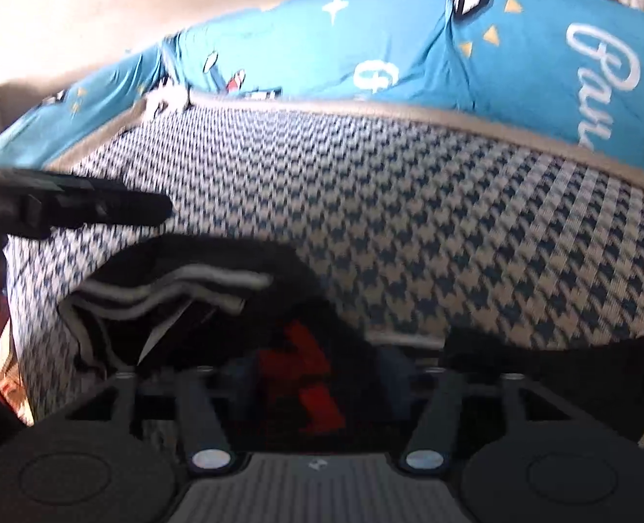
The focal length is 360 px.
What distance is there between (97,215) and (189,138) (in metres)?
0.485

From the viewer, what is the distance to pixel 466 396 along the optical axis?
0.248 feet

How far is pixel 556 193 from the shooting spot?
254 millimetres

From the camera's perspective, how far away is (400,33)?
37.5 cm

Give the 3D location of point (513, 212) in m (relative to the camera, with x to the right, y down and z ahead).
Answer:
(0.148, -0.038, 0.251)

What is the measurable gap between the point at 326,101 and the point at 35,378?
1.631ft

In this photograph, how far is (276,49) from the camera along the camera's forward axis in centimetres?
52.2

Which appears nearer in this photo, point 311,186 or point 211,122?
point 311,186

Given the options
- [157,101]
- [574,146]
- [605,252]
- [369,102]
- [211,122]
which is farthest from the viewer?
[157,101]

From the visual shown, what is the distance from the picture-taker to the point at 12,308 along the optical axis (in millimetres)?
346

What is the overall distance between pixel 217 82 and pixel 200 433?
29.50 inches

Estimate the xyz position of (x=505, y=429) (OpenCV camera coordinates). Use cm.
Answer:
(3.7, 3.3, 6.0)

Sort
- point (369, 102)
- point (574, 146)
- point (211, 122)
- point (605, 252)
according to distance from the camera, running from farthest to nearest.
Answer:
point (211, 122)
point (369, 102)
point (574, 146)
point (605, 252)

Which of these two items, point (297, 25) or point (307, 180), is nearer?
point (307, 180)

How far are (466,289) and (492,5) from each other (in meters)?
0.313

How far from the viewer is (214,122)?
1.823 ft

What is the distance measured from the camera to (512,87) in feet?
1.028

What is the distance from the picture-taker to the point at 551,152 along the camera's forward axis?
0.956 feet

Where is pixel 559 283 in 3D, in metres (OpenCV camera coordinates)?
(0.154, 0.013, 0.199)

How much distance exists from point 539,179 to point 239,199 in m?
0.289

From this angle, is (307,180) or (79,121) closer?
(307,180)

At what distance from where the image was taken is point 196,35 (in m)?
0.642

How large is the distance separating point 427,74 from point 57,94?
74.9 cm
